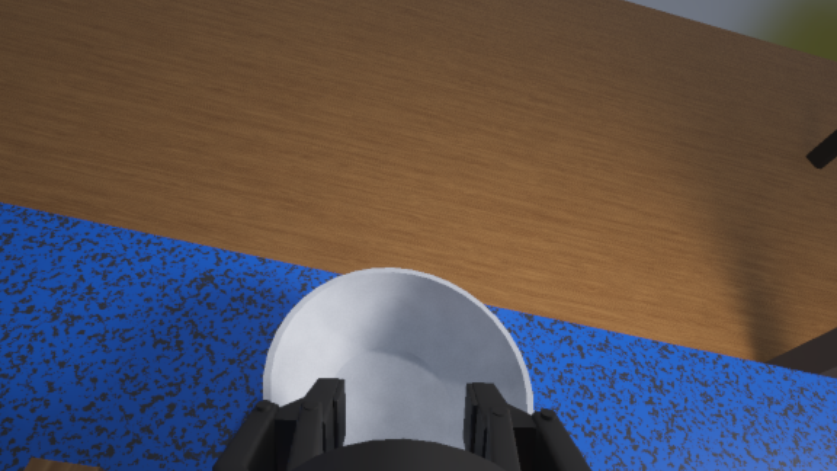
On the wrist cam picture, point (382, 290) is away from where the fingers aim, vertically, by 2.6 centimeters up.
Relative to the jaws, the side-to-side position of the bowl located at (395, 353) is 0.6 centimeters left.
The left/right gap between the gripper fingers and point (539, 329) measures 8.5 centimeters right.
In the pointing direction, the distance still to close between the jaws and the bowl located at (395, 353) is 7.1 centimeters.
